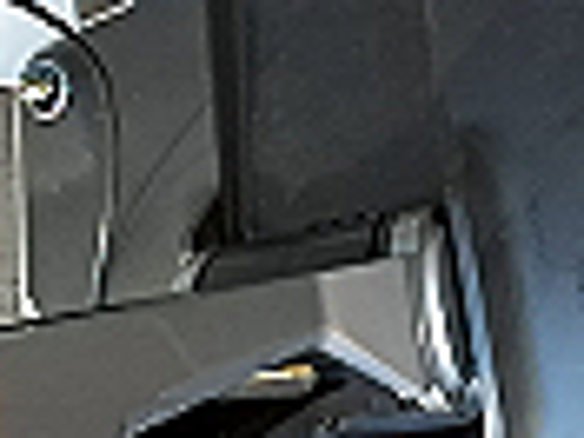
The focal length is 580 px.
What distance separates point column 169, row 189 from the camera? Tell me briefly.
51.3cm from the camera.

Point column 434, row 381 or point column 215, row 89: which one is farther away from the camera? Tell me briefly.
Point column 215, row 89, I'd say.

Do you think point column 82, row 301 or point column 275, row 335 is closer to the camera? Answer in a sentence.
Pretty sure it's point column 275, row 335.

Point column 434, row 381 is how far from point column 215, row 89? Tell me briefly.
About 31.2cm.

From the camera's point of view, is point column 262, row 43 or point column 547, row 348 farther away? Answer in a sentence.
It's point column 262, row 43.

